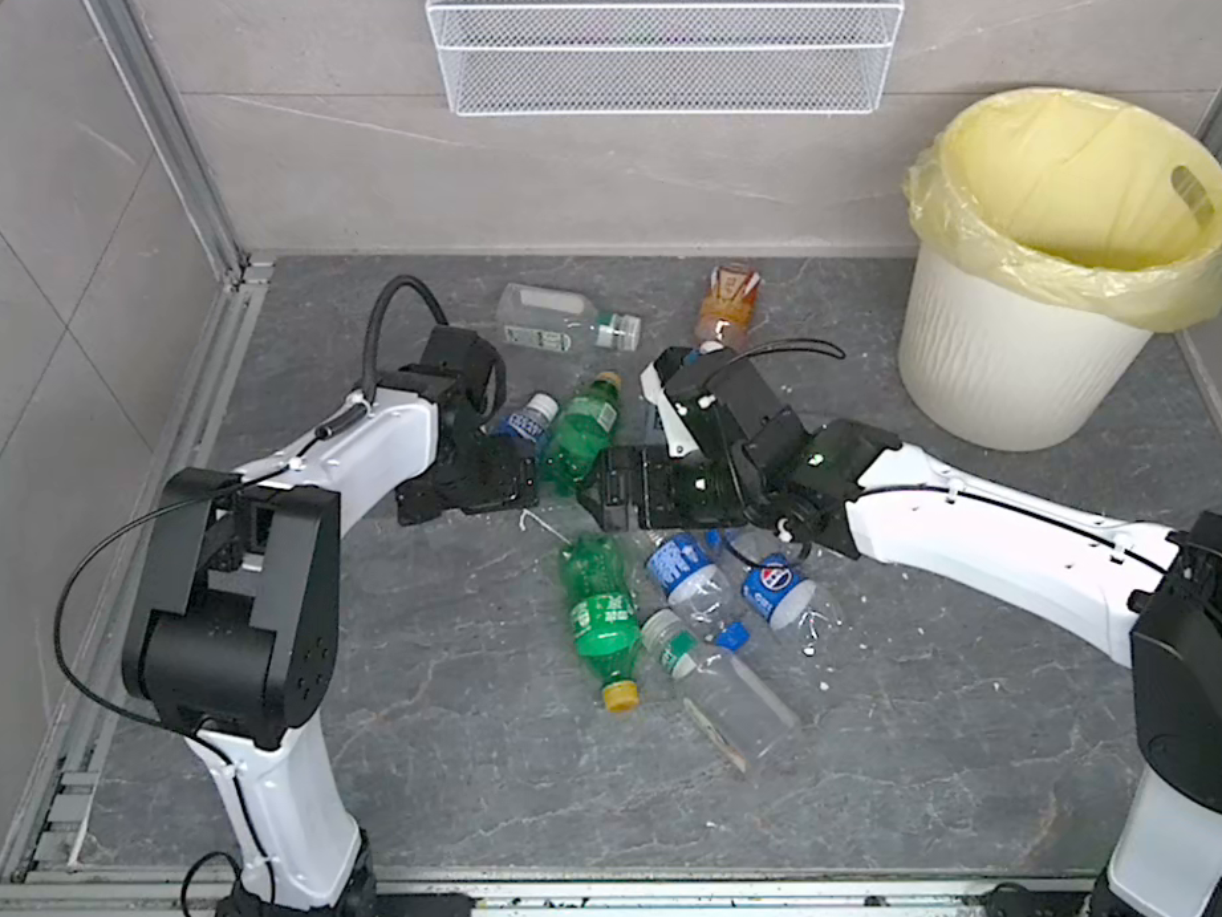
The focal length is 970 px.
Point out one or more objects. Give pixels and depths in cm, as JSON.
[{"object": "amber tea bottle", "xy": [730, 291], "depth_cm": 112.2}]
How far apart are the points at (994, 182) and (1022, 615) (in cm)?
44.7
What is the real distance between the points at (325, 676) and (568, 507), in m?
0.47
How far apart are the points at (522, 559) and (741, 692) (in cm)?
25.4
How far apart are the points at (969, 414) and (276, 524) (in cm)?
72.7
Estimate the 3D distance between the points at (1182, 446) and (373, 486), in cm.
87.5
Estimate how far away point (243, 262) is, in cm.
125.4
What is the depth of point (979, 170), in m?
1.01
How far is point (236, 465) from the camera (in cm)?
104.1
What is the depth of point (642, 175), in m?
1.18
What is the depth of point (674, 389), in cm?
68.7
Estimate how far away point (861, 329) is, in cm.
116.1
